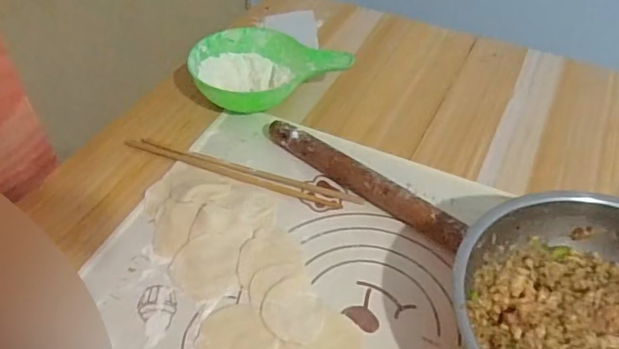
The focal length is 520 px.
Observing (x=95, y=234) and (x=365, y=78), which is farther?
(x=365, y=78)

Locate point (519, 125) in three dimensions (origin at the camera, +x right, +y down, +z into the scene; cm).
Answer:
(25.8, -6.1, 64.7)

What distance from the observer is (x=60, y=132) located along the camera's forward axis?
2.639 ft

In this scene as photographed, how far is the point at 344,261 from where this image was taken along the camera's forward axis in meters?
0.503

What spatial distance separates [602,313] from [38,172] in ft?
2.016

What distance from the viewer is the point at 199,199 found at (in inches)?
21.24

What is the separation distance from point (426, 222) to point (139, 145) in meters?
0.340

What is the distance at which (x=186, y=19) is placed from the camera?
106.9cm

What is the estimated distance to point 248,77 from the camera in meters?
0.687

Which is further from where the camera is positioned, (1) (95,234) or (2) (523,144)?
(2) (523,144)

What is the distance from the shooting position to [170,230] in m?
0.515

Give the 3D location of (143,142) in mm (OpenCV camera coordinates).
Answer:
(-199, -38, 607)

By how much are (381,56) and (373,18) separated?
105 millimetres

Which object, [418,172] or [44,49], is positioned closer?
[418,172]

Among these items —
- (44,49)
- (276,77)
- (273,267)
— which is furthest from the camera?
(44,49)

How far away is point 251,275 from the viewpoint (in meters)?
0.486

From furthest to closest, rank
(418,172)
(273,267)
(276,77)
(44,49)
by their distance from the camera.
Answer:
(44,49)
(276,77)
(418,172)
(273,267)

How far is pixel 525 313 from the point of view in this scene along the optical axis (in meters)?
0.445

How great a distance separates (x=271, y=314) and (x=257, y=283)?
1.36 inches

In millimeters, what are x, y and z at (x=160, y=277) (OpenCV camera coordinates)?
(-142, 98, 487)

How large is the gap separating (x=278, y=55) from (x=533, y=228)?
37.6 cm

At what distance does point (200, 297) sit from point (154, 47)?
26.62 inches

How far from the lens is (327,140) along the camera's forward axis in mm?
580
